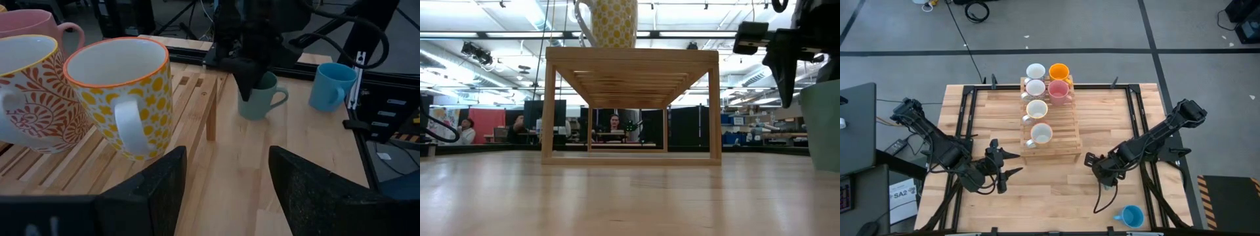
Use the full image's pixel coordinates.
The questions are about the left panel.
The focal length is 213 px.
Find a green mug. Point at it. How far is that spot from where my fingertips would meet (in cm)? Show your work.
Where the fingertips would meet: pixel (231, 156), depth ≈ 11.0 cm
Green mug: pixel (260, 100), depth ≈ 47.1 cm
Forward = object depth − fingertip depth = 47.1 − 11.0 = 36.1 cm
Right of the fingertips ≈ 9.9 cm
Down from the fingertips ≈ -6.1 cm
Total distance = √(forward² + right² + down²) = √(36.1² + 9.9² + (-6.1)²) = 37.9 cm
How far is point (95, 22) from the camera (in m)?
3.03
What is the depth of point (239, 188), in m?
0.39
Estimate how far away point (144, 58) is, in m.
0.20
